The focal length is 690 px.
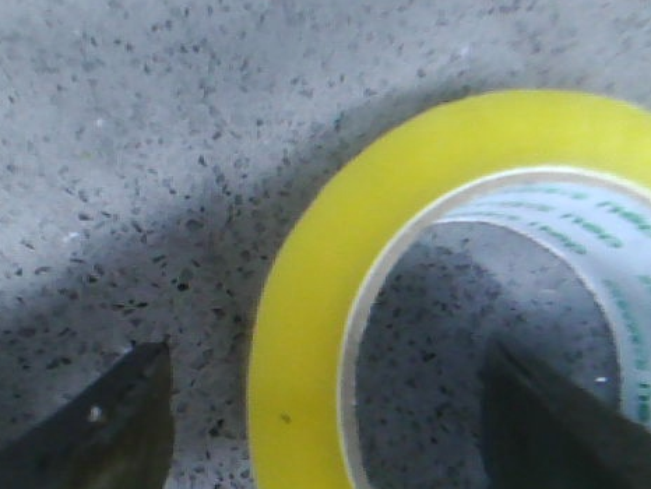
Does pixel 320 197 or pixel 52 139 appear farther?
pixel 52 139

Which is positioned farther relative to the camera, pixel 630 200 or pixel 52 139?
pixel 52 139

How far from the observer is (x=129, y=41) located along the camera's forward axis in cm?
15.9

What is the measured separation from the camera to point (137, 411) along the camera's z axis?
9.6 cm

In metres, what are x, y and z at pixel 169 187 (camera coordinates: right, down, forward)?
(-0.035, -0.013, 0.156)

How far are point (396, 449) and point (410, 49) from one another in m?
0.095

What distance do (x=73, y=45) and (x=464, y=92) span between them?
3.67 inches

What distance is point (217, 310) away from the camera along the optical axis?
6.09 inches

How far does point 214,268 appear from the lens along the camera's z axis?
0.511ft

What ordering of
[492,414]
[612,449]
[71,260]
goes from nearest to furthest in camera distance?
[612,449] < [492,414] < [71,260]

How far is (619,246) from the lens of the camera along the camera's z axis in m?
0.145

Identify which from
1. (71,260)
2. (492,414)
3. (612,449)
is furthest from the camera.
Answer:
(71,260)

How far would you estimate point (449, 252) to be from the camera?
16.5 cm

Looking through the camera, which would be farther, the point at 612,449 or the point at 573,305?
the point at 573,305

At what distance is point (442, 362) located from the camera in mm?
161

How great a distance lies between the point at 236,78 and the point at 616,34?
0.099m

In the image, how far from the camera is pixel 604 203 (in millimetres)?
133

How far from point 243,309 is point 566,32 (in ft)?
0.352

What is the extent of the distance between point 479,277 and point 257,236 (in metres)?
0.054

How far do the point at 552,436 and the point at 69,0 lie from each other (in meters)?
0.138

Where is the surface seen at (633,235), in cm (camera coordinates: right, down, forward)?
(6.1, -0.2, 13.8)

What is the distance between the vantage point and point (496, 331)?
164 mm

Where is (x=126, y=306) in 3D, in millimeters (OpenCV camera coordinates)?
(-44, 14, 152)
